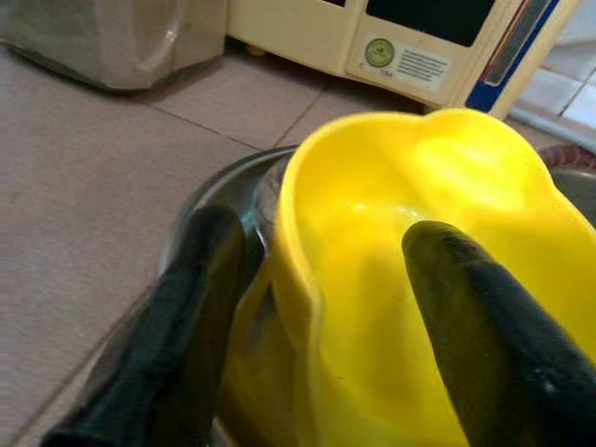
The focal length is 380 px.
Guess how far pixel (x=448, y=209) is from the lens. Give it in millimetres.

159

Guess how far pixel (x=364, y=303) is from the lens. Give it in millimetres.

133

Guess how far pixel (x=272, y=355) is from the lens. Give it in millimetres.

111

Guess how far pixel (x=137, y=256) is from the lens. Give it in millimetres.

149

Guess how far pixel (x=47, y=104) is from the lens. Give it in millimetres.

201

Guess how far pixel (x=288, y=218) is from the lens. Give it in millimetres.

94

